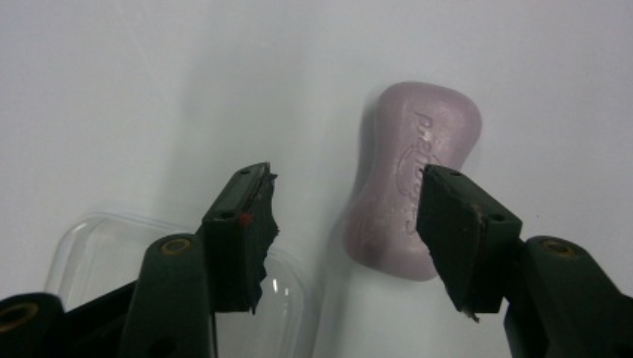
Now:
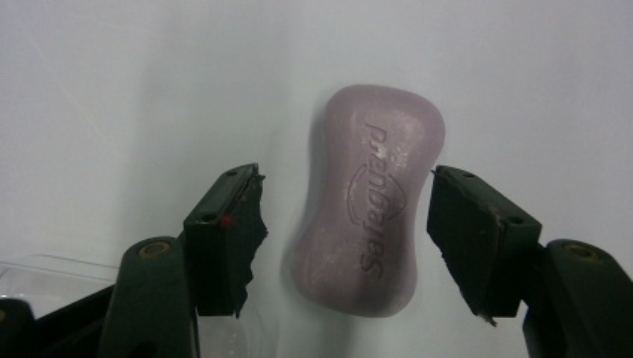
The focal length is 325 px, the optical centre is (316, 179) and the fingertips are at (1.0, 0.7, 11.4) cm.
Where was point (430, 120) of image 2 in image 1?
[470, 112]
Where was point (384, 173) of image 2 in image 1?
[429, 153]
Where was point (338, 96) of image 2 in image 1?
[390, 89]
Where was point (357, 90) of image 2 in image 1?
[407, 85]
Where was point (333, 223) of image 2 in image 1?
[383, 193]
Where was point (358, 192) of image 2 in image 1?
[406, 168]
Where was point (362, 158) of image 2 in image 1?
[410, 140]
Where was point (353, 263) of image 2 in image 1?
[399, 227]
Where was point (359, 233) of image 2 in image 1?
[405, 202]
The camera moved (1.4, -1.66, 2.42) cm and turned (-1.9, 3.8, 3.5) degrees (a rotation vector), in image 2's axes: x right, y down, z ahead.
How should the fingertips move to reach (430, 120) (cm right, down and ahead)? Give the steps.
Same point in image 1: (470, 112)
Lens distortion: small
Corrected for the turn = (470, 112) rotated by (1.9, -3.8, -3.5) degrees = (441, 94)
Disparity in y = 94 − 120 = -26 px
Pixels from centre = 94 − 179 = -85 px
Depth = (focal length × move down − pixels from centre × move ahead) ÷ disparity = (325 × (-1.66) − (-85) × 2.42) ÷ (-26) = (-539.5 − (-205.7)) ÷ (-26) = -333.8 ÷ (-26) = 12.8 cm
Right of the camera = (x − centre x) × depth ÷ focal length = (430 − 316) × 12.8 ÷ 325 = 4.5 cm
Down from the camera = (y − centre y) × depth ÷ focal length = (120 − 179) × 12.8 ÷ 325 = -2.3 cm
From the fingertips = (right, down, depth) − fingertips = (4.5, -2.3, 12.8) − (1.0, 0.7, 11.4) = (3.5, -3.0, 1.4) cm
Between the fingers? no
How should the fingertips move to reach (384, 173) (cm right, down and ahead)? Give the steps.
Same point in image 1: (429, 153)
Lens distortion: small
Corrected for the turn = (429, 153) rotated by (1.9, -3.8, -3.5) degrees = (404, 137)
Disparity in y = 137 − 173 = -36 px
Pixels from centre = 137 − 179 = -42 px
Depth = (focal length × move down − pixels from centre × move ahead) ÷ disparity = (325 × (-1.66) − (-42) × 2.42) ÷ (-36) = (-539.5 − (-101.64)) ÷ (-36) = -437.86 ÷ (-36) = 12.2 cm
Right of the camera = (x − centre x) × depth ÷ focal length = (384 − 316) × 12.2 ÷ 325 = 2.6 cm
Down from the camera = (y − centre y) × depth ÷ focal length = (173 − 179) × 12.2 ÷ 325 = -0.2 cm
From the fingertips = (right, down, depth) − fingertips = (2.6, -0.2, 12.2) − (1.0, 0.7, 11.4) = (1.6, -0.9, 0.8) cm
Between the fingers? maybe
